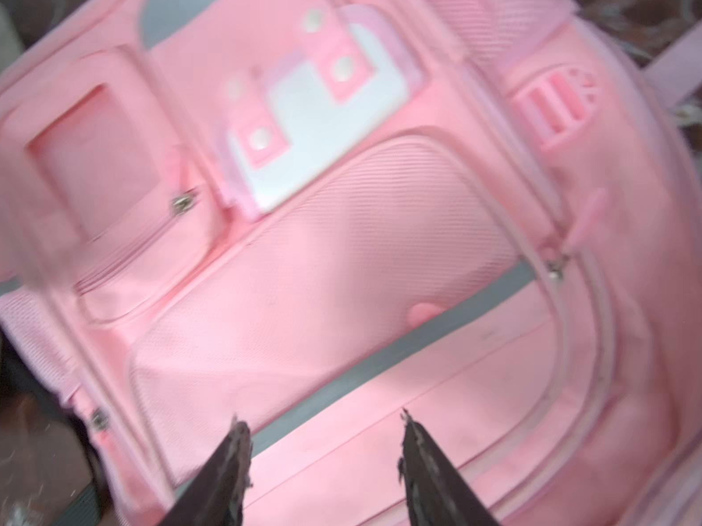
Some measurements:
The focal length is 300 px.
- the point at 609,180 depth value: 14.8 cm.
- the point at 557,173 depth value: 14.9 cm.
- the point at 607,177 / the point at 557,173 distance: 2.1 cm.
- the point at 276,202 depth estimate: 16.6 cm.
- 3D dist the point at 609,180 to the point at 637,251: 3.2 cm.
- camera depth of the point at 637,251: 14.5 cm.
